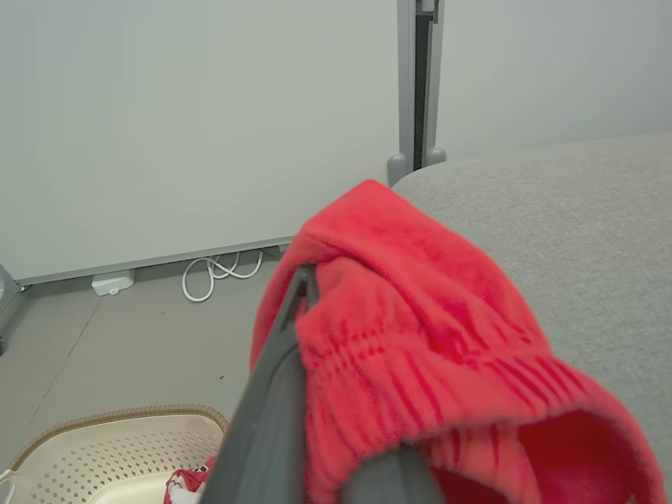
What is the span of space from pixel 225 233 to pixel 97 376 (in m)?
0.380

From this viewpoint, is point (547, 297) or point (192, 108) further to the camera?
point (192, 108)

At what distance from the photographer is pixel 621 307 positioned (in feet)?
0.838

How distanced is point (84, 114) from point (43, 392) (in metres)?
0.531

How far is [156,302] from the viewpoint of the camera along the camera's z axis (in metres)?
0.845

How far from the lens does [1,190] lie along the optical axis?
0.705m

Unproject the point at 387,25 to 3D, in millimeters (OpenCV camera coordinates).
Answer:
(83, -368, 604)

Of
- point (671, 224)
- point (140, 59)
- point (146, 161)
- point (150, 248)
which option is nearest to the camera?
point (671, 224)

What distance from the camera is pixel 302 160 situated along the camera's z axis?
738 millimetres

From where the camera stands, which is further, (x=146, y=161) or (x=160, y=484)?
(x=146, y=161)

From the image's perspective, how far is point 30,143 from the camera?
2.153ft

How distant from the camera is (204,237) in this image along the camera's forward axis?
2.713 feet

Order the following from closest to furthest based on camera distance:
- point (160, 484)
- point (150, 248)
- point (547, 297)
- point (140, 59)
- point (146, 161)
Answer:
point (547, 297), point (160, 484), point (140, 59), point (146, 161), point (150, 248)

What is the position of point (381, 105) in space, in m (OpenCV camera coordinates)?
(0.082, -0.267, 0.684)

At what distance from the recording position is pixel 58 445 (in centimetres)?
45.8

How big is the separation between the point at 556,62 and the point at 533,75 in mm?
42

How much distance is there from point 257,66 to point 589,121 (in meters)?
0.645

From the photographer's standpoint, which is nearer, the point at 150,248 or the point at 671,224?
the point at 671,224

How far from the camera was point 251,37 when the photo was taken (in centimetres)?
59.4

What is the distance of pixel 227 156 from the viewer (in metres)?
0.715

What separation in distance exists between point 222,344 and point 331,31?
1.958 feet

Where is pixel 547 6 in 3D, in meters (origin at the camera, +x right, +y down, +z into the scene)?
(0.344, -0.400, 0.601)

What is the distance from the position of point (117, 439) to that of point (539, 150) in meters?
0.666
